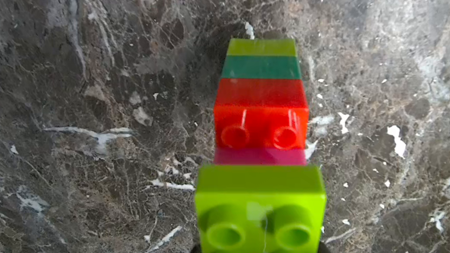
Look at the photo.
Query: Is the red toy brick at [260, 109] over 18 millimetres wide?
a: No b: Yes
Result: b
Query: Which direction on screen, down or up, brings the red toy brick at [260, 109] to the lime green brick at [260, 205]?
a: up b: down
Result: b
